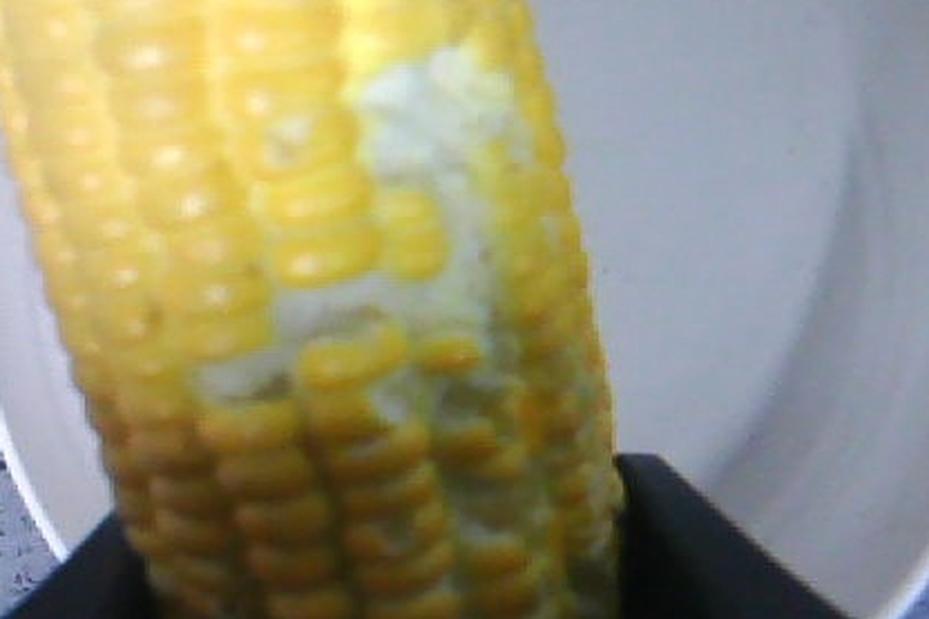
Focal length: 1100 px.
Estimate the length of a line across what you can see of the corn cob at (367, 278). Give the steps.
True size ≈ 4.1 cm
Endpoints: (70, 352), (577, 227)
Size in pixels = √((577 - 70)² + (352 - 227)²) = 522 px
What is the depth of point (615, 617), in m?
0.08
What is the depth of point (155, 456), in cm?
8.5
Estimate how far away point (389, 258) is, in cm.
8.0
